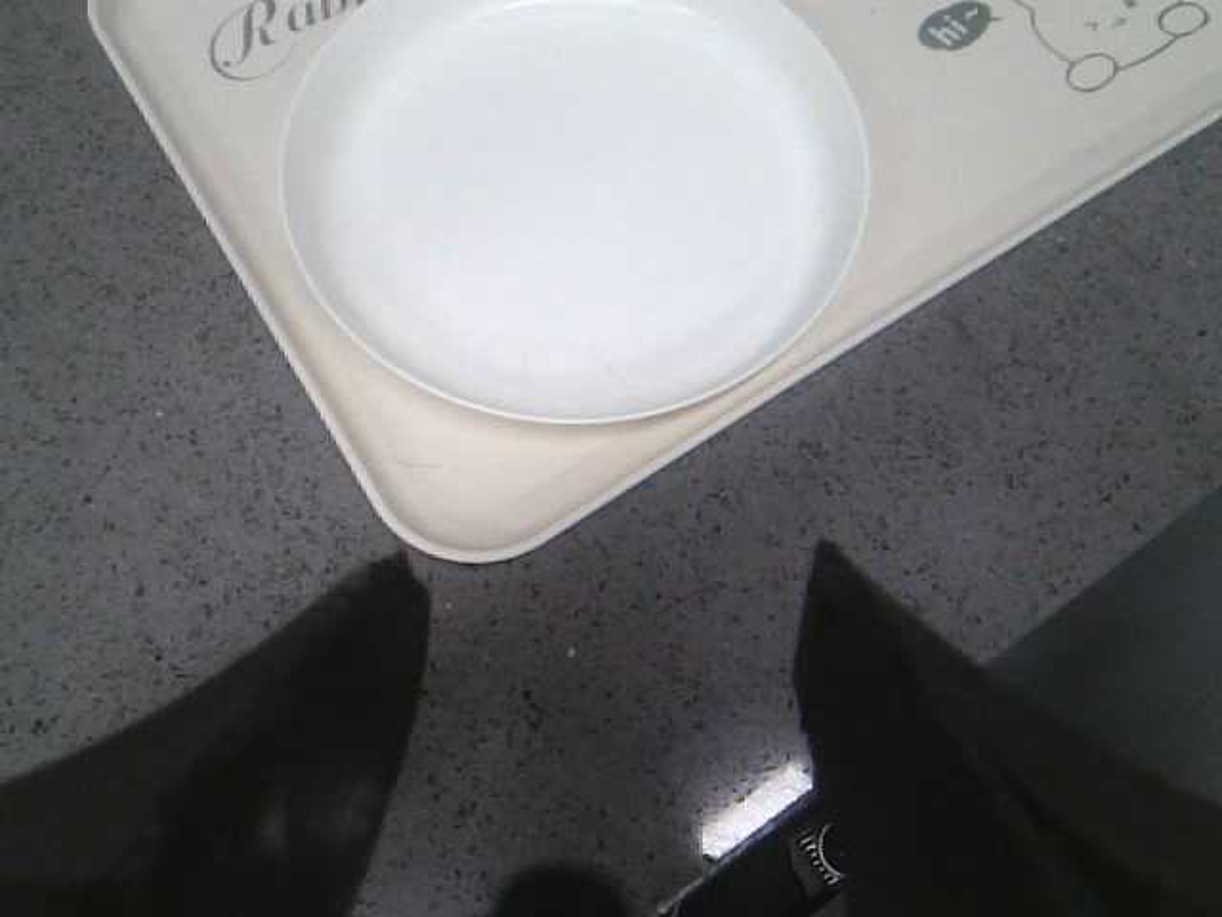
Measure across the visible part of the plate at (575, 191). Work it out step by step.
Physical span ≈ 18.2 cm
Edges: (285, 212), (865, 212)
Span in pixels = 865 - 285 = 580 px
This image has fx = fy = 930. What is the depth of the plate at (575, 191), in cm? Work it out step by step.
Distance from the camera = focal length · physical span / span in pixels = 930 · 18.2 / 580 = 29.2 cm
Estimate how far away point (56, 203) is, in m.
0.311
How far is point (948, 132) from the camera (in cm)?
32.7
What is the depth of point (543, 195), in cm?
31.2
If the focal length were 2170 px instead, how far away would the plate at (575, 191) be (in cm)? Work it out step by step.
Distance from the camera = focal length · physical span / span in pixels = 2170 · 18.2 / 580 = 68.1 cm
